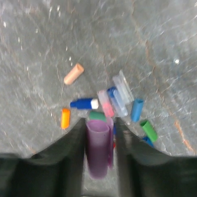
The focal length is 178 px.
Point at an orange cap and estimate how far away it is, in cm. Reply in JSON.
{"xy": [65, 118], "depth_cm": 27.3}
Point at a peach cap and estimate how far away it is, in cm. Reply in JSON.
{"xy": [74, 74], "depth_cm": 23.3}
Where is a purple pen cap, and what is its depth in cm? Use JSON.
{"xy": [97, 147], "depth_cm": 12.1}
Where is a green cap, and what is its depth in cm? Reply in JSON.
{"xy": [148, 131], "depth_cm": 24.1}
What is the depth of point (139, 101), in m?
0.232
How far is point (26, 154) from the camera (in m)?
0.353
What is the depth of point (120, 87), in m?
0.226
